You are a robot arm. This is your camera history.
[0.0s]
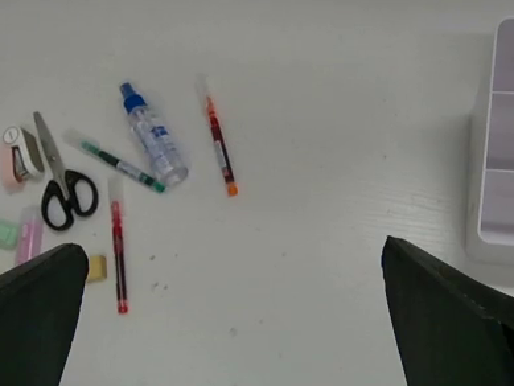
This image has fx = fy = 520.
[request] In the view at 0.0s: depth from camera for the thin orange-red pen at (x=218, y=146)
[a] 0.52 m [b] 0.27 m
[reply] [a] 0.52 m
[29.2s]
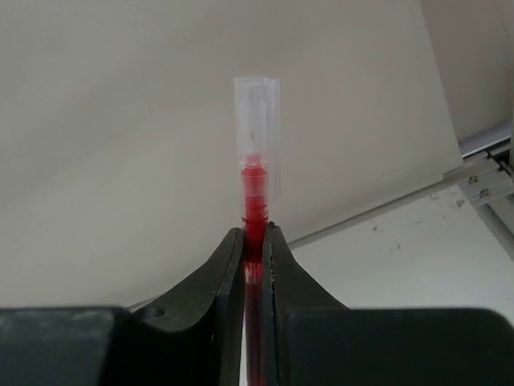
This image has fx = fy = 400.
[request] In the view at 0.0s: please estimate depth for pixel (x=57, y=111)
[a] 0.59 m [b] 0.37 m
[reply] [a] 0.59 m
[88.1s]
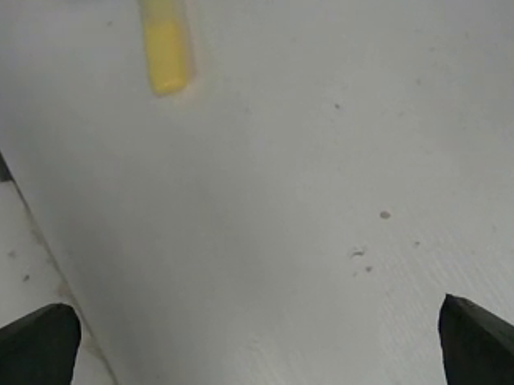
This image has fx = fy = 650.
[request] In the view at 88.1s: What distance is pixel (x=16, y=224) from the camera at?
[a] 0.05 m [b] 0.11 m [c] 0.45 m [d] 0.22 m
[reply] [c] 0.45 m
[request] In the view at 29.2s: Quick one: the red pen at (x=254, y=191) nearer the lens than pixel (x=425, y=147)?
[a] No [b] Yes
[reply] [b] Yes
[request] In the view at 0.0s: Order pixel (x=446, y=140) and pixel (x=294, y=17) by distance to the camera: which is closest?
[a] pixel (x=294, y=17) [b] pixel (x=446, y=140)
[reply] [b] pixel (x=446, y=140)
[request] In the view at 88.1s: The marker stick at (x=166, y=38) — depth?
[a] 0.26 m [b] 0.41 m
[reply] [b] 0.41 m
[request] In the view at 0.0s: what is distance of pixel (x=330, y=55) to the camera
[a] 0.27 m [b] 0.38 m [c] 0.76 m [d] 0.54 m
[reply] [d] 0.54 m
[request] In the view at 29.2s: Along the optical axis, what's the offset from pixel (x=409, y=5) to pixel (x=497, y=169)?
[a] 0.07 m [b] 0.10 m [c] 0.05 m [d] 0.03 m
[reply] [b] 0.10 m
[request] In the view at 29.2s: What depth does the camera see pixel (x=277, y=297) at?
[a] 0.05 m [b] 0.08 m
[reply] [b] 0.08 m
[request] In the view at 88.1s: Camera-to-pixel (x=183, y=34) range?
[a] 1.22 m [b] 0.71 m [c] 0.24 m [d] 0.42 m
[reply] [d] 0.42 m
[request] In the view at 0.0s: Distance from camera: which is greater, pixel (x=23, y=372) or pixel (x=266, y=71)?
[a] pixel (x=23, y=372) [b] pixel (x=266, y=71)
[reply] [b] pixel (x=266, y=71)
